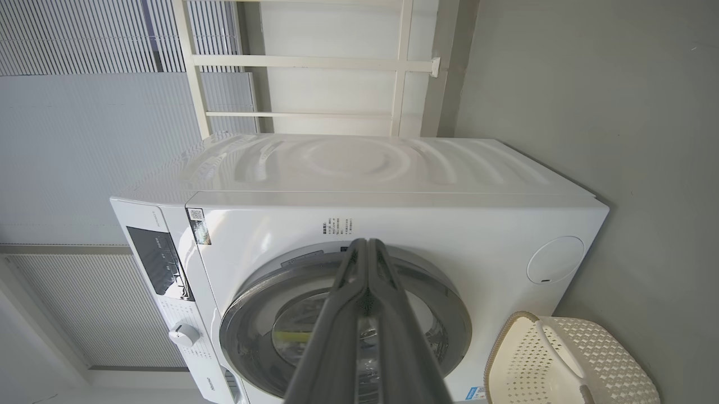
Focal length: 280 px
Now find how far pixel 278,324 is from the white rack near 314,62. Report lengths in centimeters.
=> About 89.5 cm.
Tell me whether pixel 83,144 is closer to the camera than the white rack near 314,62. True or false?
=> False.
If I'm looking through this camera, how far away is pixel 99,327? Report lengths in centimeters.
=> About 172.4 cm.
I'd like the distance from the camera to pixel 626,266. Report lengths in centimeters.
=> About 42.0 cm.
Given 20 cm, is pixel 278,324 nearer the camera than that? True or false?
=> False.
